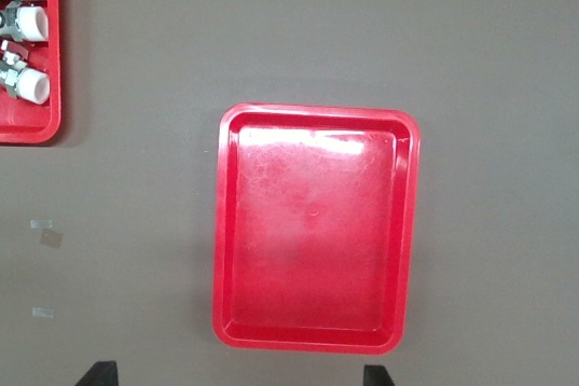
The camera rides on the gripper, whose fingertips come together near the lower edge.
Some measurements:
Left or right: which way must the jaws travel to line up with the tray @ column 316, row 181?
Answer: right
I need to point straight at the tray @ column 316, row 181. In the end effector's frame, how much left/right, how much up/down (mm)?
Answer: 76 millimetres right and 66 millimetres up
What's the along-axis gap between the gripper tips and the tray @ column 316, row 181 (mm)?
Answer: ~423 millimetres
